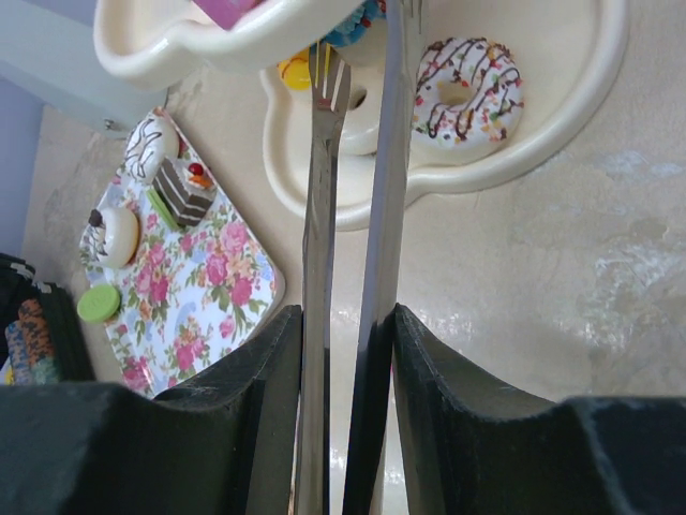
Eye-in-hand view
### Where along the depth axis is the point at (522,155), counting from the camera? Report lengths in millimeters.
~224 millimeters.

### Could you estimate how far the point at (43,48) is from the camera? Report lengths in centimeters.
~38.9 centimeters.

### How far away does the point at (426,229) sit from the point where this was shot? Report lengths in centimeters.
~26.4 centimeters.

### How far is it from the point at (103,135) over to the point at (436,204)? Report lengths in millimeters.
~500 millimeters.

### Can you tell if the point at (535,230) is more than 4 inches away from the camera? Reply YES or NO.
YES.

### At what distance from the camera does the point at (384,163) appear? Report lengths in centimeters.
~13.7 centimeters.

